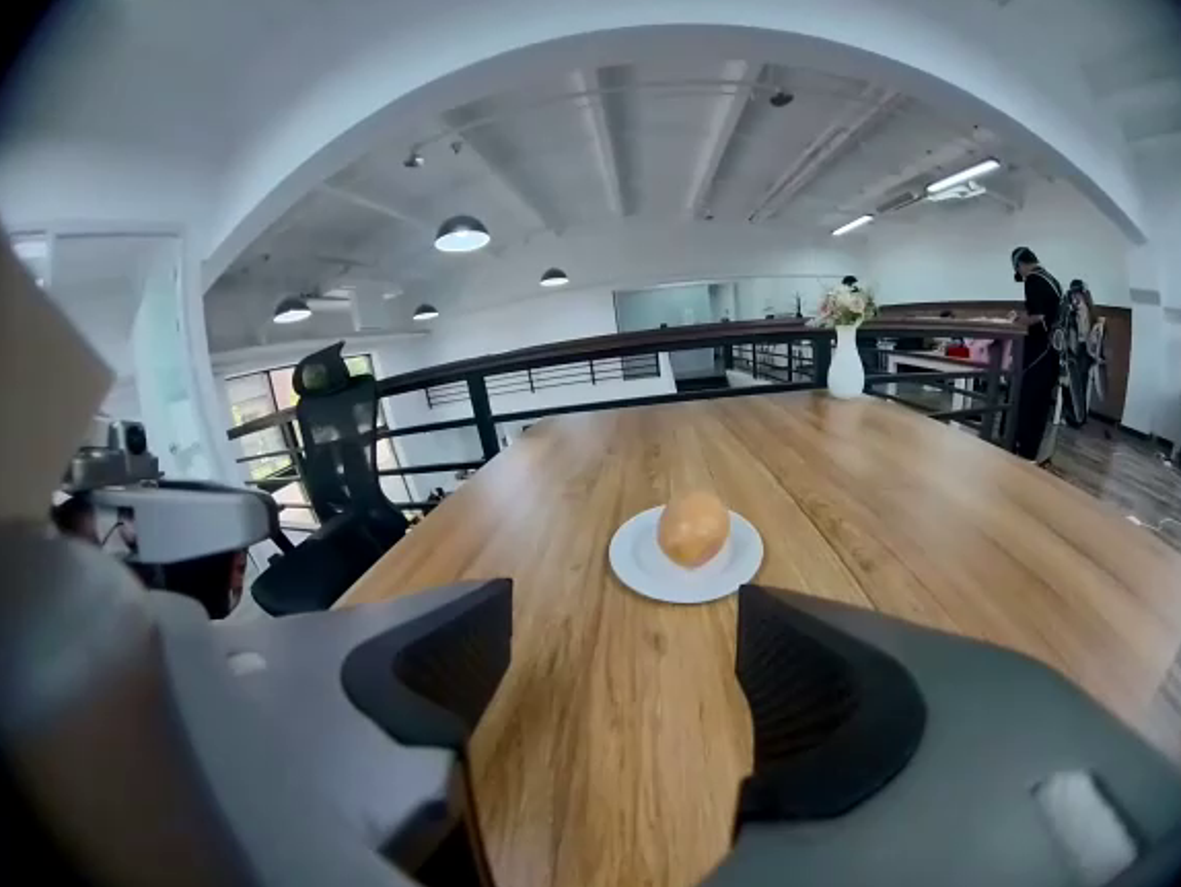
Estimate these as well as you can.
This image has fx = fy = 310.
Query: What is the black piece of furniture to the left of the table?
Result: An office chair
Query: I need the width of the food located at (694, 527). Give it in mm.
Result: 66mm
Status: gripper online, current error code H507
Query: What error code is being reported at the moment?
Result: The current error code is H507.
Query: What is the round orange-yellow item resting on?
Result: The round orange-yellow item is on a white plate.
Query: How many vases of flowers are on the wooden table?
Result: Just one
